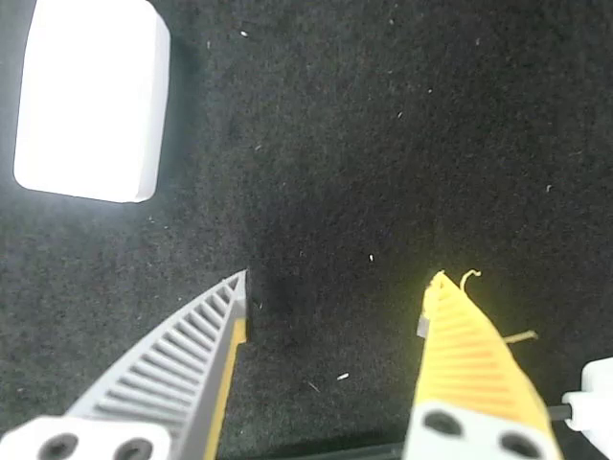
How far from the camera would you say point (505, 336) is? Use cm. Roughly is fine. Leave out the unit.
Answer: 14
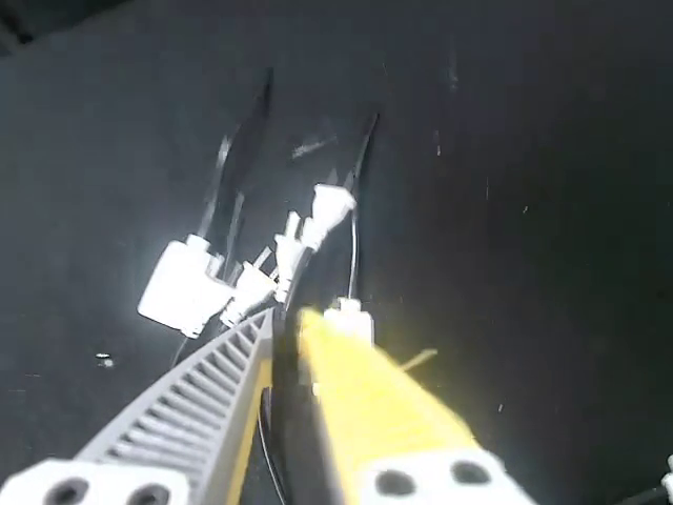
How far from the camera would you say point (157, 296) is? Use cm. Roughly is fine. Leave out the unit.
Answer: 29
